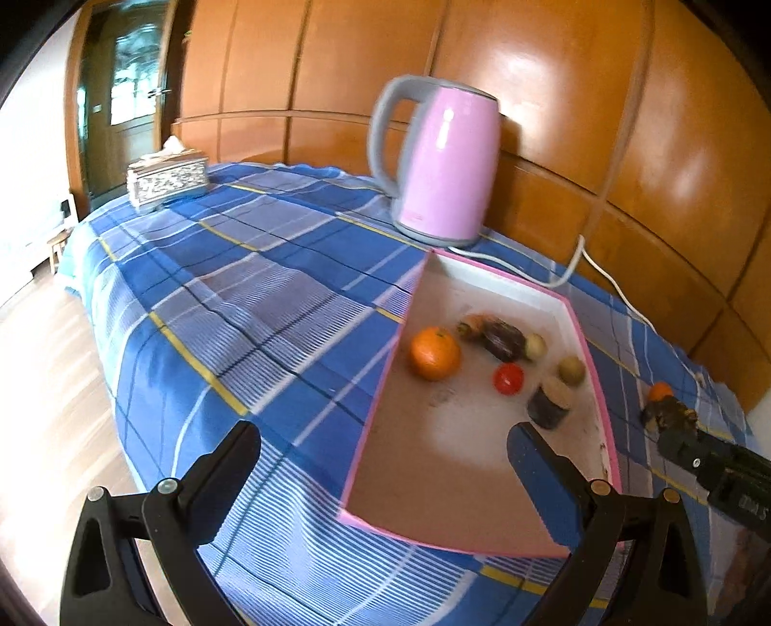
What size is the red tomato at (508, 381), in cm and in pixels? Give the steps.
Real span ≈ 2.6 cm
Endpoints: (508, 362), (508, 396)
Span in the image = 396 − 362 = 34 px
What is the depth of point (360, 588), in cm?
11.9
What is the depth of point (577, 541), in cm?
4.9
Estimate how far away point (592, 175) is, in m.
0.361
